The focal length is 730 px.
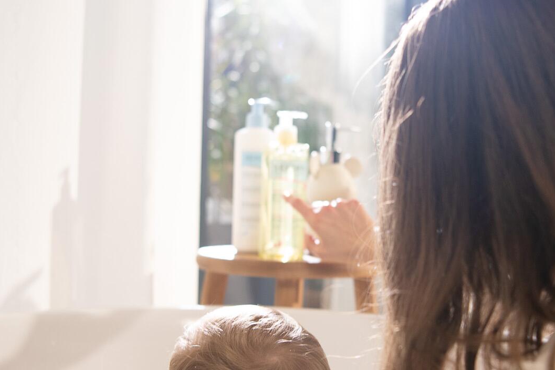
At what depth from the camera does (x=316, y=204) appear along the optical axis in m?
1.38

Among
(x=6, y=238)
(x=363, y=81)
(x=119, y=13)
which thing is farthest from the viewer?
(x=363, y=81)

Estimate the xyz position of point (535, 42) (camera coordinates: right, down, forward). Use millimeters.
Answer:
(190, -105, 535)

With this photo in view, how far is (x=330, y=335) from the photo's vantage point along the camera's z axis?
1.07 metres

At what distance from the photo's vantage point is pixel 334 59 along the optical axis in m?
2.12

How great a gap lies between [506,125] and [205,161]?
161 cm

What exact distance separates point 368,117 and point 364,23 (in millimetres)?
262

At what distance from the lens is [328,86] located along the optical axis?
2117 millimetres

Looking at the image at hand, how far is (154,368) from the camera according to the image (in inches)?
41.5

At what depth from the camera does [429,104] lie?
57cm

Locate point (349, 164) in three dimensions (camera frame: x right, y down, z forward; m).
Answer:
(0.15, -0.04, 1.48)

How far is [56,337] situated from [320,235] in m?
0.49

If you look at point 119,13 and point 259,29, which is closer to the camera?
point 119,13

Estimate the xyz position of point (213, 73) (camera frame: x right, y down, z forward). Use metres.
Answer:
(-0.18, -0.31, 2.11)

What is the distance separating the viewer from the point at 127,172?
1.47 m

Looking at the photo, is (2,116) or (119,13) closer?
(2,116)

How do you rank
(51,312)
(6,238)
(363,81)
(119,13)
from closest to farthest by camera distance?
(51,312)
(6,238)
(119,13)
(363,81)

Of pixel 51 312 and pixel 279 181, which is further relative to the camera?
pixel 279 181

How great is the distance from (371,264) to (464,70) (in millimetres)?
533

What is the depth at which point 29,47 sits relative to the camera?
4.14 feet

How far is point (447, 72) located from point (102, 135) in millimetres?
980

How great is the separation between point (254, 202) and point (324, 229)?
19 cm

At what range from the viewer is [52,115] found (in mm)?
1319
